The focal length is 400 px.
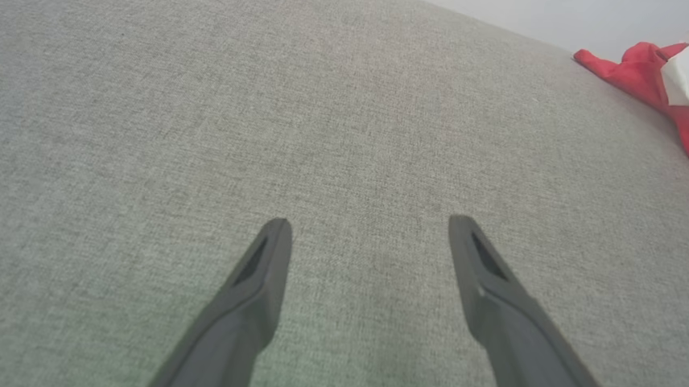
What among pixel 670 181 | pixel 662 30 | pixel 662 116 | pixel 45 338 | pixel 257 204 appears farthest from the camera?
pixel 662 30

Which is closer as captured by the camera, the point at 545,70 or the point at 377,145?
the point at 377,145

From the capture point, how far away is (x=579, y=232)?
0.608ft

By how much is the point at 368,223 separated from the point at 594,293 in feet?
0.341

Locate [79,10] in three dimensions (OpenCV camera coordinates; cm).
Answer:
(-15.2, -10.5, 22.5)

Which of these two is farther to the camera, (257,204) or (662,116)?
(662,116)

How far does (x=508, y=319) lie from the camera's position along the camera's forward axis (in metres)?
0.074

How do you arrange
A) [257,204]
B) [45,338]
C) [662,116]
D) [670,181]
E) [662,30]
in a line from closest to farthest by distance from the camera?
1. [45,338]
2. [257,204]
3. [670,181]
4. [662,116]
5. [662,30]

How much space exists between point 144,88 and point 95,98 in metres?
0.021

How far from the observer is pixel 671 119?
276 mm

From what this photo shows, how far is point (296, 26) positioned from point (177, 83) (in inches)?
3.75

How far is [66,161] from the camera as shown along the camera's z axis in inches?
6.29

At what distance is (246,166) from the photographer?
6.83 inches

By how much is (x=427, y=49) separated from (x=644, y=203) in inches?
6.56

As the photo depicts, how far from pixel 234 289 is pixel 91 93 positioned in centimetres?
15.2

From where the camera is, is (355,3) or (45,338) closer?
(45,338)

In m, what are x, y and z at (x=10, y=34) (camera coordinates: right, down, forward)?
(-0.171, -0.081, 0.202)

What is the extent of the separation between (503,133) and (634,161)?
9.1cm

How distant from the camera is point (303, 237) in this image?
15.9 centimetres

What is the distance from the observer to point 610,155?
0.230 meters

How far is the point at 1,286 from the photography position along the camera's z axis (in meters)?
0.130

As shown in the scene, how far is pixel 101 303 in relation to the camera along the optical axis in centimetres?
13.3

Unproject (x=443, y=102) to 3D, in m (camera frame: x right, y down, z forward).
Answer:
(0.058, -0.054, 0.229)
